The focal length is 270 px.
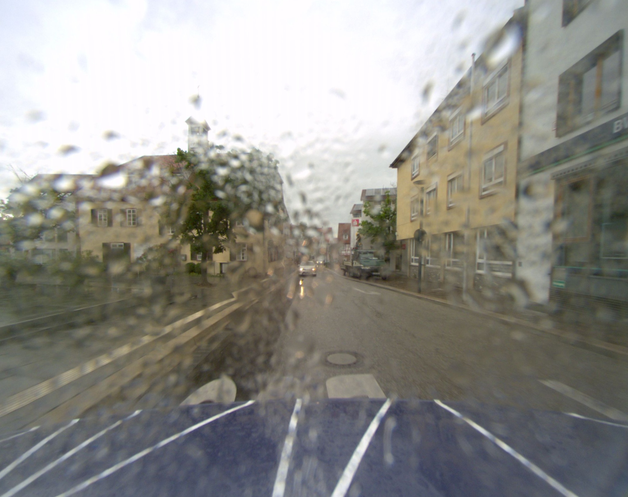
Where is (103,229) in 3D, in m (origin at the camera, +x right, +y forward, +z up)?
(-18.91, 22.66, 1.67)

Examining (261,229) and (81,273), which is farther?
(261,229)

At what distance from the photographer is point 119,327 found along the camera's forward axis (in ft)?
19.8

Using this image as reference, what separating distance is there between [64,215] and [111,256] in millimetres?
9198

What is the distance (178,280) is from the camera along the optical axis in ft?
58.3

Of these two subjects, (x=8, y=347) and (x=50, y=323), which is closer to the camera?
(x=8, y=347)

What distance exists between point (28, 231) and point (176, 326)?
32.9 meters

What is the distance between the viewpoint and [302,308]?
9.41 m

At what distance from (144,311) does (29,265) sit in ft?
32.1

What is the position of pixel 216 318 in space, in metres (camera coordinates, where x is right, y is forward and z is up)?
(-2.71, 6.93, -1.88)

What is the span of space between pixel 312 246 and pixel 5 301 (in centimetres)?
7010

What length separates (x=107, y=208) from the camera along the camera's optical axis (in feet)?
74.3

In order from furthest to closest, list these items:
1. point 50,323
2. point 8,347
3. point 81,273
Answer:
1. point 81,273
2. point 50,323
3. point 8,347

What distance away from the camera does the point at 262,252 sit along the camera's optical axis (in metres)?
22.6

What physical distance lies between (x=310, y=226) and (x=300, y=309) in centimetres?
6132

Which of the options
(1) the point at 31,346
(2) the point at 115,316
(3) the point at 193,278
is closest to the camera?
(1) the point at 31,346

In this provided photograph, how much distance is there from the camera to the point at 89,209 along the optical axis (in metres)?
22.7

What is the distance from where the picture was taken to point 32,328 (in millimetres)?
4949

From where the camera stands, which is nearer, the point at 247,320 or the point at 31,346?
the point at 31,346

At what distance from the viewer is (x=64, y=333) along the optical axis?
17.1 ft

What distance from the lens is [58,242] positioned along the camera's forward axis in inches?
1623

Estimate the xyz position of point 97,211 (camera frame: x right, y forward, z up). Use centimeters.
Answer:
(-1945, 2276, 325)

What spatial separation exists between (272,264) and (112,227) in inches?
567
